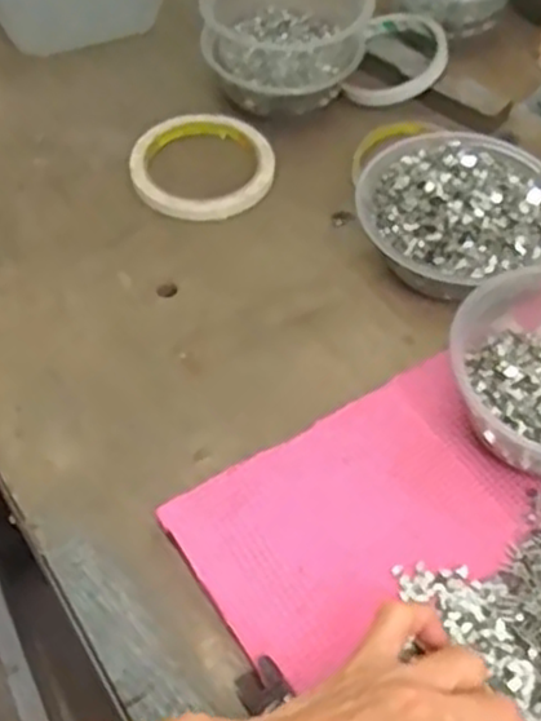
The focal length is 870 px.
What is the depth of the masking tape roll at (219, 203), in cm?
59.8
